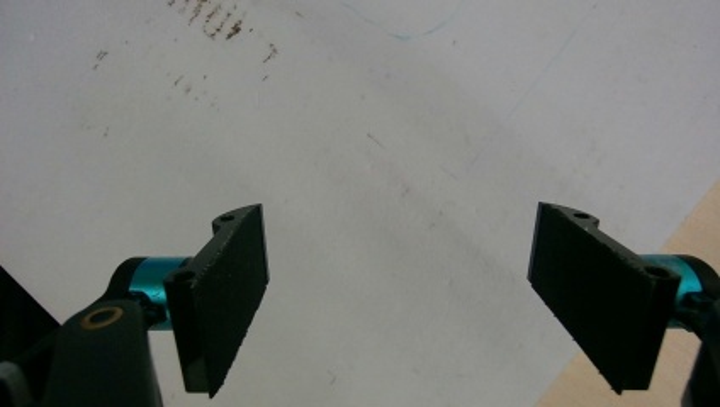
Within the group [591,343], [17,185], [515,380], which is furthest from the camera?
[17,185]

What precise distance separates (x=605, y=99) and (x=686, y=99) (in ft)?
0.159

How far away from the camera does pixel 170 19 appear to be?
0.270m

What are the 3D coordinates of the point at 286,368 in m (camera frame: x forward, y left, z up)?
(0.240, 0.048, -0.108)

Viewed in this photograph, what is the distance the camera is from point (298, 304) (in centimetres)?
24.3

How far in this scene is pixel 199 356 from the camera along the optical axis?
6.8cm

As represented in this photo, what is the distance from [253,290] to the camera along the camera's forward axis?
95 mm

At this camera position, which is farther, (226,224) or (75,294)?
(75,294)

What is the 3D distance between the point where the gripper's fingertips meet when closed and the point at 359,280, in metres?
0.136

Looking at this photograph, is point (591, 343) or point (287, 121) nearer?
point (591, 343)

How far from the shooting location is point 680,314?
70mm

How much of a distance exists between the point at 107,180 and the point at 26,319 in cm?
15.3

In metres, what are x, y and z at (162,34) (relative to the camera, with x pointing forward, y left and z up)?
(0.269, 0.145, 0.124)

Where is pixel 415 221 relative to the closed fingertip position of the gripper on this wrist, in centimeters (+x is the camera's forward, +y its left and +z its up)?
(12.8, -2.7, -0.5)

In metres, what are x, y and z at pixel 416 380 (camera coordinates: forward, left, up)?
(0.232, -0.036, -0.112)

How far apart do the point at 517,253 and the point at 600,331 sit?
0.161 m

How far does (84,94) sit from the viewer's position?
27.1cm

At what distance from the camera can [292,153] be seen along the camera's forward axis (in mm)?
252

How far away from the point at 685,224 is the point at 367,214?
0.642 ft

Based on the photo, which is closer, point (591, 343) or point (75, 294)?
point (591, 343)

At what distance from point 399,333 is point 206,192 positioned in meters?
0.161

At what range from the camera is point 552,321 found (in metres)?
0.227

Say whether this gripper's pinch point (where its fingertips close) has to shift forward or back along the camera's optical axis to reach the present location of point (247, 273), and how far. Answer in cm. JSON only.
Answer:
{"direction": "back", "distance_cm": 2.0}

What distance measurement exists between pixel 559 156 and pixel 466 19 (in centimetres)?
11.1

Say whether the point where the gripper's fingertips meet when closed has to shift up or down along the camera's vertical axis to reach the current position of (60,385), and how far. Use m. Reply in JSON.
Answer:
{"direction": "down", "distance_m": 0.017}

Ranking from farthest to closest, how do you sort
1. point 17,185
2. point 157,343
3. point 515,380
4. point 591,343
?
1. point 17,185
2. point 157,343
3. point 515,380
4. point 591,343

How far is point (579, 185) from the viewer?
0.764 feet
